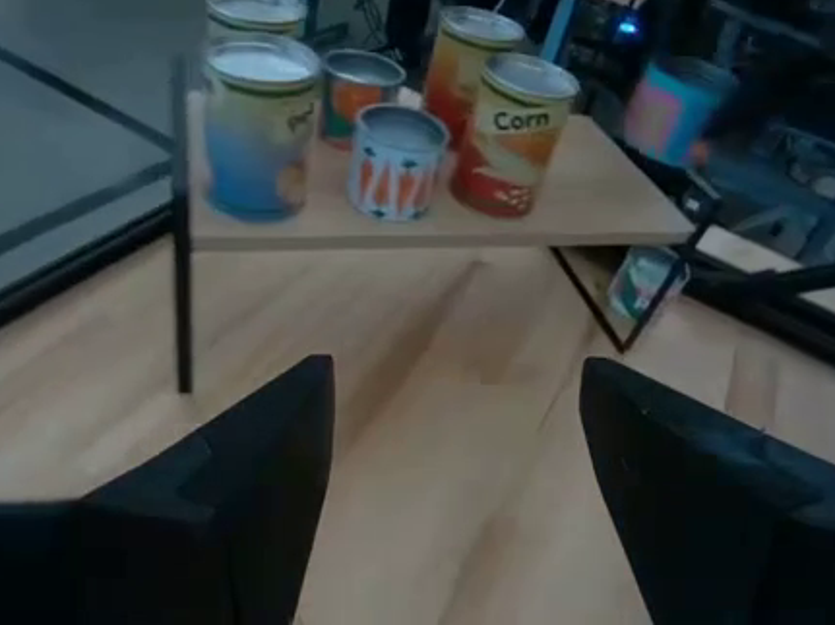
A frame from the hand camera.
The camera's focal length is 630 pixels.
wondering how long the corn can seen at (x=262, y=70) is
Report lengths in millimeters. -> ~114 millimeters
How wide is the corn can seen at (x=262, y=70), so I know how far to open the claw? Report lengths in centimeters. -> ~6.4 centimeters
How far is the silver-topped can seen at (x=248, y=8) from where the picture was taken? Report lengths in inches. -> ~16.7 inches
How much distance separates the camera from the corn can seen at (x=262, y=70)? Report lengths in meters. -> ~0.357 meters
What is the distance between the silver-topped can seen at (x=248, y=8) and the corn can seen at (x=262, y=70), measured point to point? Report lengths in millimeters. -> ~98 millimeters
